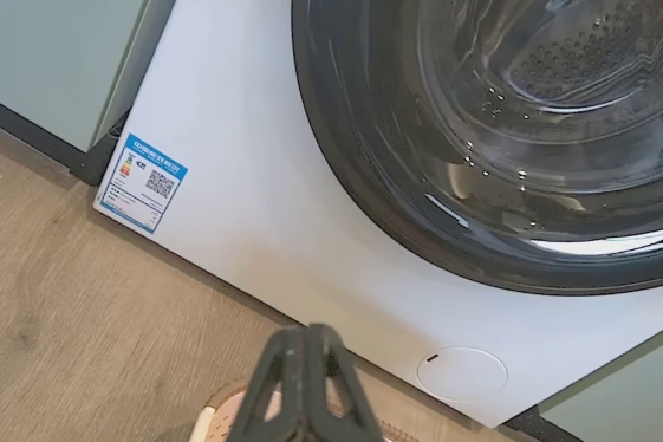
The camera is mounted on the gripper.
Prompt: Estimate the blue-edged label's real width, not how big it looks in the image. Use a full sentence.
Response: The width across the blue-edged label works out to 69 millimetres.

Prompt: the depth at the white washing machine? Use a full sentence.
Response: The camera sees the white washing machine at a depth of 504 millimetres.

